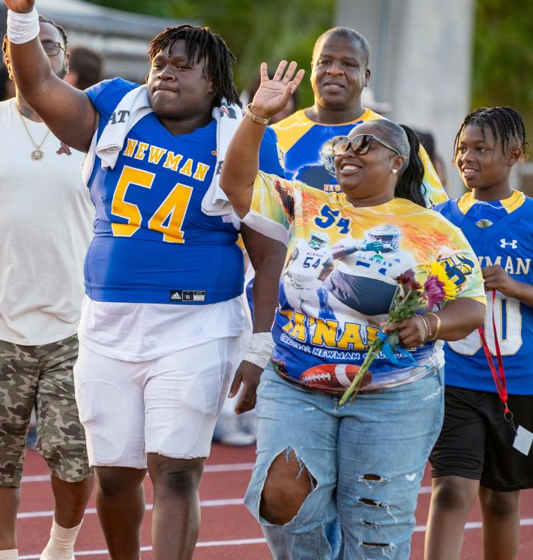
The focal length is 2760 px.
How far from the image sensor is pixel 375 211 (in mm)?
9161

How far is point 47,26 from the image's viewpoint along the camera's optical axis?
10.9m

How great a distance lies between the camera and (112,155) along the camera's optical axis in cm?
941

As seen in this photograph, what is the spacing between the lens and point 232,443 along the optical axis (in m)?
21.1

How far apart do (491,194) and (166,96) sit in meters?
1.55

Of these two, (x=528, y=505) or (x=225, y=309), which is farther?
(x=528, y=505)

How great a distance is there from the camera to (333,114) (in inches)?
450

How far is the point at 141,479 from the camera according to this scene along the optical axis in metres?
9.86

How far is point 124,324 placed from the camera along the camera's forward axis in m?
9.49

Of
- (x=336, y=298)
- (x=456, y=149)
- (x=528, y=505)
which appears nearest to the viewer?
(x=336, y=298)

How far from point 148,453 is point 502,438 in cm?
145

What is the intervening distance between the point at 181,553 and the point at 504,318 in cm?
161

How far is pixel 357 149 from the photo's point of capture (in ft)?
30.1

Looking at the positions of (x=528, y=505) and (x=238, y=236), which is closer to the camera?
(x=238, y=236)

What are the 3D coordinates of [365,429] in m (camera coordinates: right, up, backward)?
(0.32, -0.49, -9.02)

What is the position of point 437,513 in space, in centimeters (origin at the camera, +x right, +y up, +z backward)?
(62, -85, -1005)

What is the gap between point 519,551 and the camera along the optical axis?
48.5ft

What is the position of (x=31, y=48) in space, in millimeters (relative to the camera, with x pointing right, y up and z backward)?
(-772, 762, -9095)

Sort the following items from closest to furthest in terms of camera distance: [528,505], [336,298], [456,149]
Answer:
[336,298] → [456,149] → [528,505]

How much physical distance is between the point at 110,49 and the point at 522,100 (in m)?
22.8

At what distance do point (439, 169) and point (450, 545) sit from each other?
6370mm

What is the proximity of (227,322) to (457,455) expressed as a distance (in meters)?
1.04

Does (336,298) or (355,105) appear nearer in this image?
(336,298)
